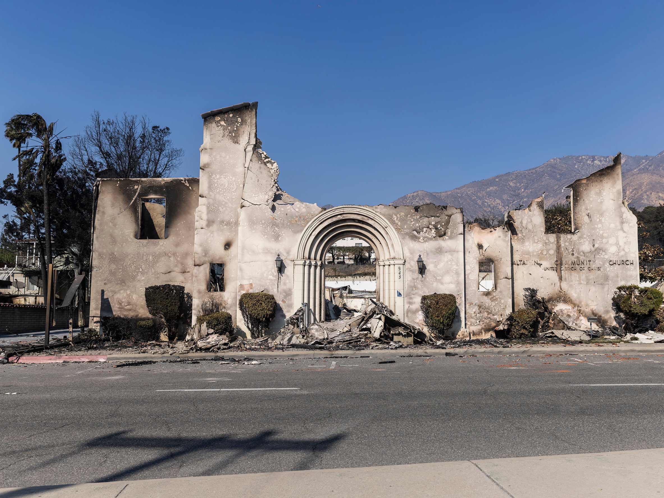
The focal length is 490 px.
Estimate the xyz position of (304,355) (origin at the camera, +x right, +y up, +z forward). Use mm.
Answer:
(-809, -3132, 14357)

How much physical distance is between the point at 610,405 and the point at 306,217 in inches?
494

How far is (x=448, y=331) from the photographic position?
17.2 m

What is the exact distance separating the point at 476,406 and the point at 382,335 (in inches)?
373

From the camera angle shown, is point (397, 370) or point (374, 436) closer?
point (374, 436)

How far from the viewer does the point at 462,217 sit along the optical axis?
1767 cm

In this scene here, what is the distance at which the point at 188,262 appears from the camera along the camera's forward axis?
61.2ft

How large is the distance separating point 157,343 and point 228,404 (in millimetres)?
10462

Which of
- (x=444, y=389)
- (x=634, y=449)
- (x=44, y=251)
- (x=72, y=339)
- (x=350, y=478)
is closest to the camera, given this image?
(x=350, y=478)

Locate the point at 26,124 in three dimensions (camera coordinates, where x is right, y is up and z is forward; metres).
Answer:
(-16.57, 6.75, 26.85)

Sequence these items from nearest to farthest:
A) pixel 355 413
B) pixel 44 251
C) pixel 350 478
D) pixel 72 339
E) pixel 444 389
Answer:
pixel 350 478 → pixel 355 413 → pixel 444 389 → pixel 72 339 → pixel 44 251

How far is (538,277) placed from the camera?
17847 mm

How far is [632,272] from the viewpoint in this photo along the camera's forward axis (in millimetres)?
17622

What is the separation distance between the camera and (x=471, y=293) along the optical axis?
17454 mm

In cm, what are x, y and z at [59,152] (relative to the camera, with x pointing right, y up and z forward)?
(-1528, 544, 2775)

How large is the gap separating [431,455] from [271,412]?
263 cm

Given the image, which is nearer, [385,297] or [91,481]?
[91,481]

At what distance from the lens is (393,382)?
8830 mm

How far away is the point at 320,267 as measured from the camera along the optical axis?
18.0 metres

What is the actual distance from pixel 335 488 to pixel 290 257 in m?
13.9

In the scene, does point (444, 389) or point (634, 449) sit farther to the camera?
point (444, 389)

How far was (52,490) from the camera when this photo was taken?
388 centimetres

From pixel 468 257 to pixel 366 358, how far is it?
641 cm
